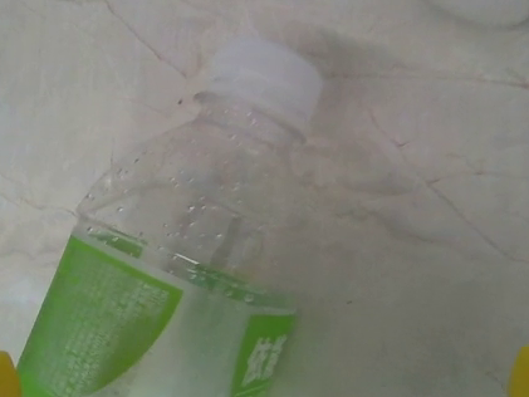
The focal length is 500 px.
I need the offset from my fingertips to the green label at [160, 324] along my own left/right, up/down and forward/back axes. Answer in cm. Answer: Left: 2.1 centimeters, up: 0.0 centimeters, forward: 1.3 centimeters.
